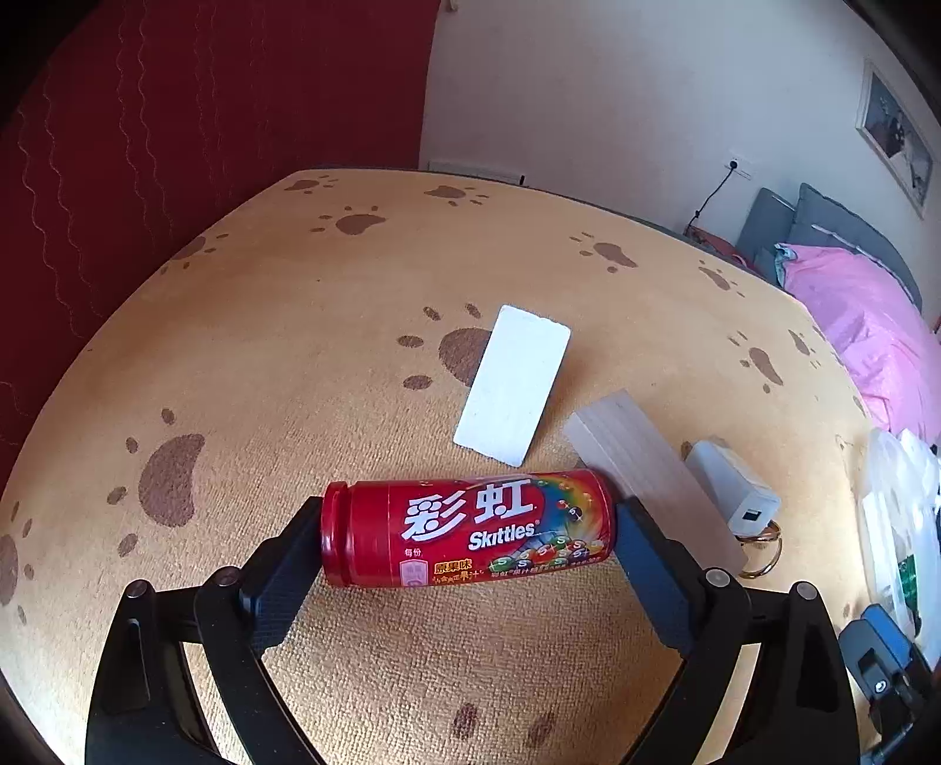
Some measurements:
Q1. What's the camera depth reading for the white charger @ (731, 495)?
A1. 0.110 m

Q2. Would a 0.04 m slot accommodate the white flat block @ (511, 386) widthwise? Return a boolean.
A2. True

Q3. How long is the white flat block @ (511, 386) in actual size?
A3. 0.059 m

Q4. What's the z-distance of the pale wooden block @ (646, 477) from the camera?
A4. 0.114 m

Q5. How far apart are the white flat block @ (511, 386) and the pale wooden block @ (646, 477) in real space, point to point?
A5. 0.061 m

